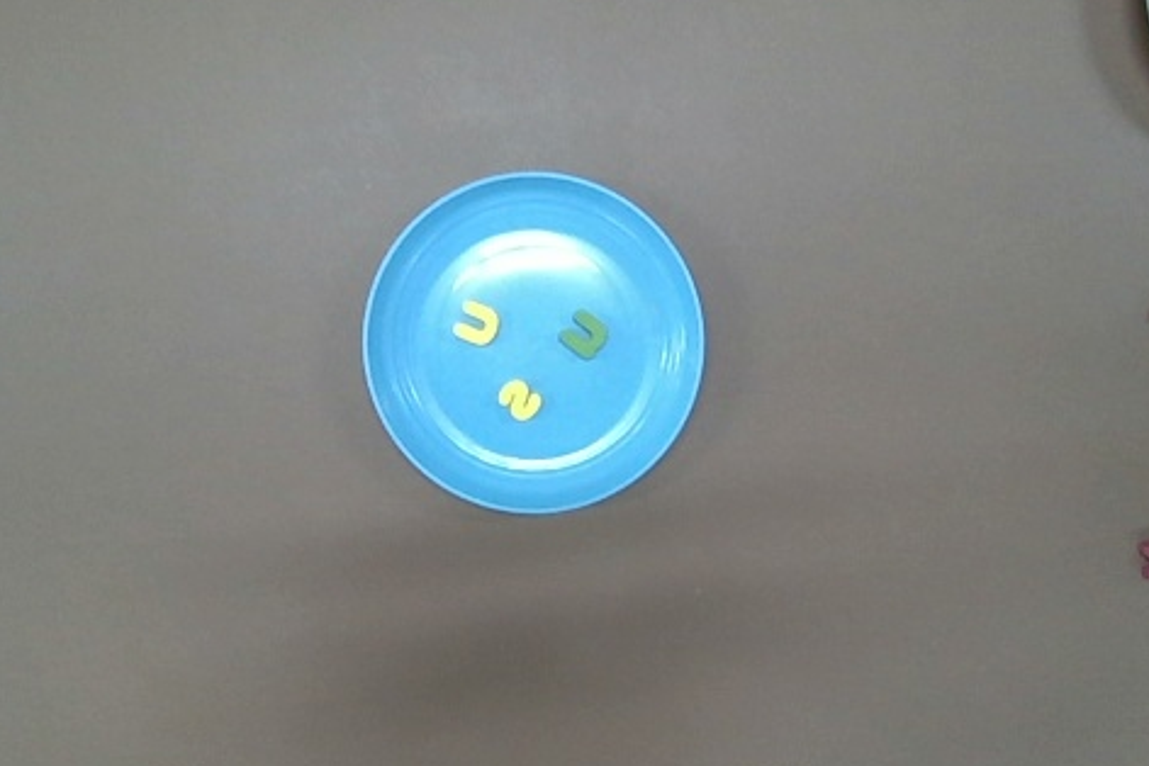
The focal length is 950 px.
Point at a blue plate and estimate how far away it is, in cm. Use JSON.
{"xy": [534, 331], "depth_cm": 56.4}
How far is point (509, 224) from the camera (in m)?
0.55
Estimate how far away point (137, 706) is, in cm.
59.9
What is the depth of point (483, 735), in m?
0.61
